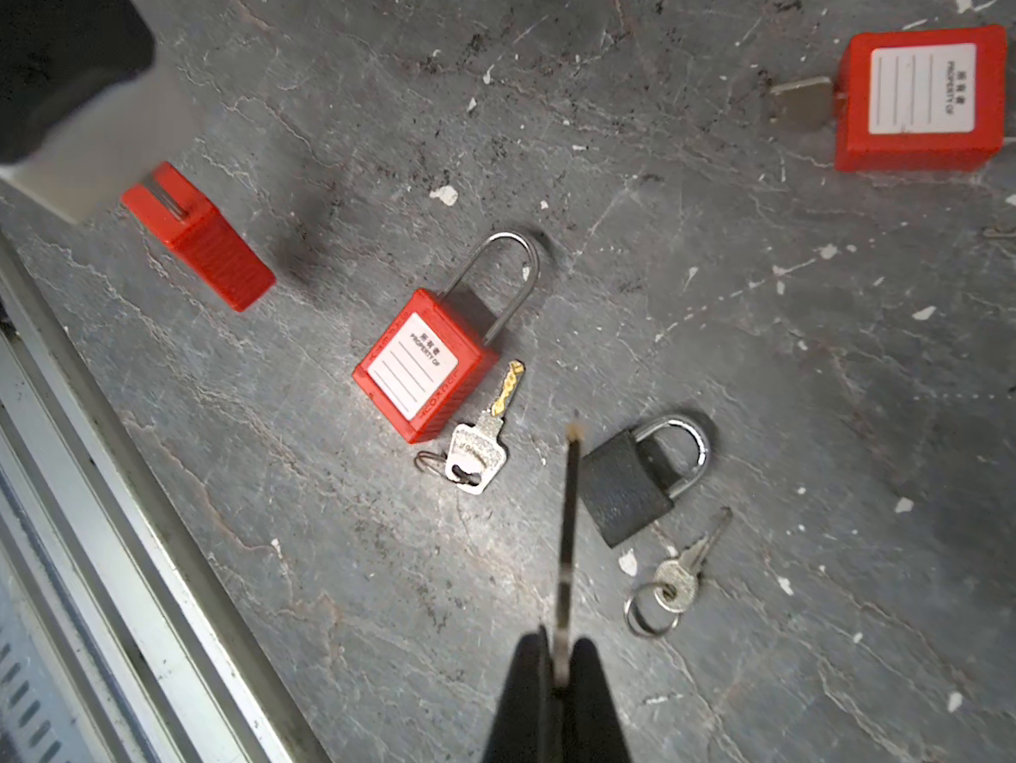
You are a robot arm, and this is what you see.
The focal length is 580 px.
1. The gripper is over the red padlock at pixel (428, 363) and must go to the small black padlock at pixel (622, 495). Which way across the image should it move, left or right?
Right.
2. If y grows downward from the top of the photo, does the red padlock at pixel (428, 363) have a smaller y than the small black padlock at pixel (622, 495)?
Yes.
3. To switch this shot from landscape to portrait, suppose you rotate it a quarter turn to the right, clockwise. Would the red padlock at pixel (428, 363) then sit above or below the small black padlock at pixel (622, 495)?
Above.
